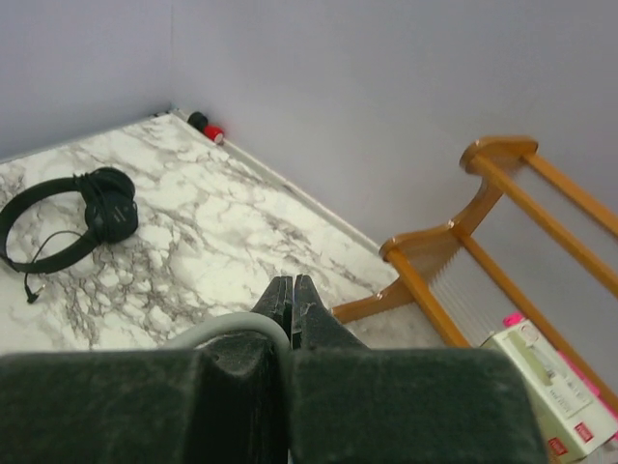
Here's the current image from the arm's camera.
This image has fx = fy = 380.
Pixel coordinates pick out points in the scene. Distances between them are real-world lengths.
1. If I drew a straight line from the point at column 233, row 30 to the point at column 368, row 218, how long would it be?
0.412 metres
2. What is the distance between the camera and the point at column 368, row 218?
0.687 metres
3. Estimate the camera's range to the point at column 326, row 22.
0.556 metres
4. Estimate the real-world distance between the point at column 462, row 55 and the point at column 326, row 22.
0.207 metres
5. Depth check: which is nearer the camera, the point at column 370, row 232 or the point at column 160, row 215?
the point at column 160, row 215
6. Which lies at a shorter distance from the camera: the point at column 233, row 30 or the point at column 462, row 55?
the point at column 462, row 55
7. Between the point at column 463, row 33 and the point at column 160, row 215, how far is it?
0.500 metres
